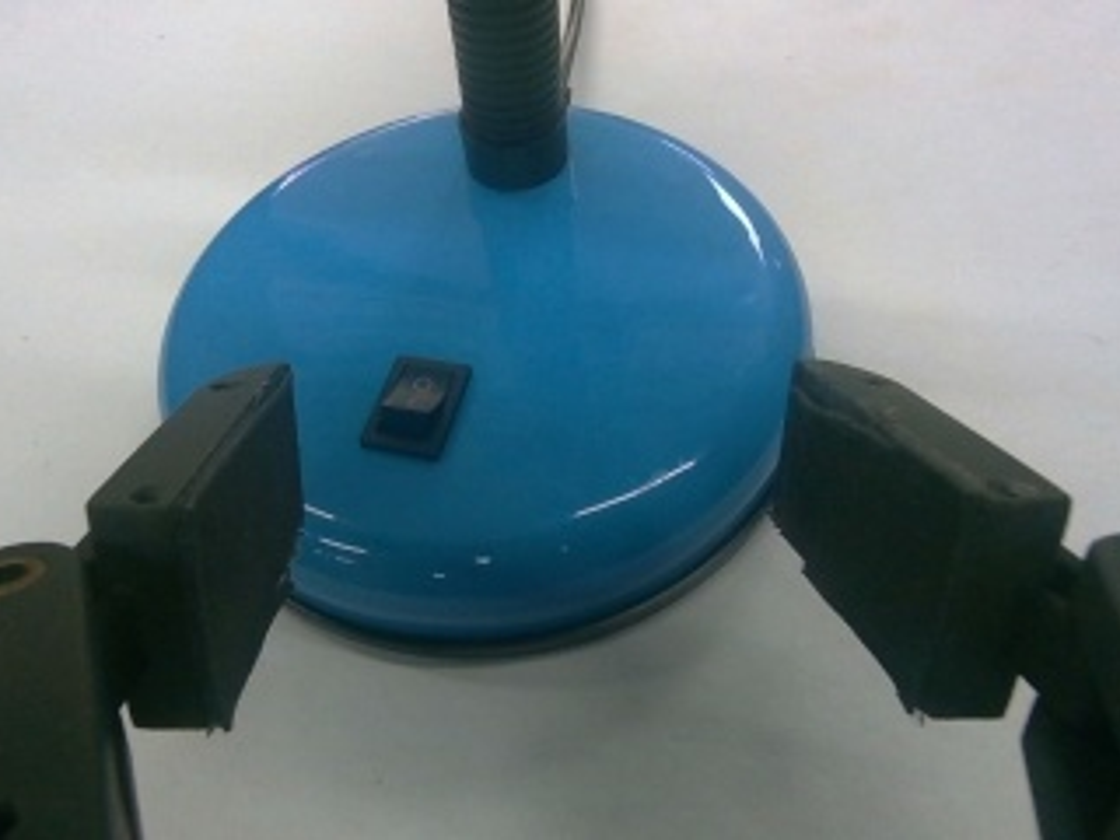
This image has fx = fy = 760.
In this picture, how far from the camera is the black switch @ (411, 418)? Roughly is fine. 14 centimeters
